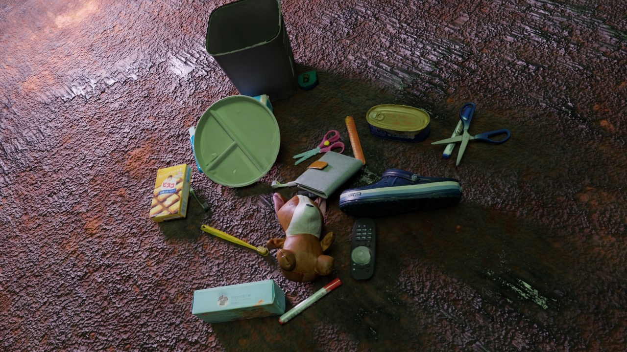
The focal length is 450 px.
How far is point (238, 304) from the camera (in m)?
0.88
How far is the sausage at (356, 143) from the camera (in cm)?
107.6
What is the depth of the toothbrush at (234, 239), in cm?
102.2
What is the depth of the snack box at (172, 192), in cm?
112.5
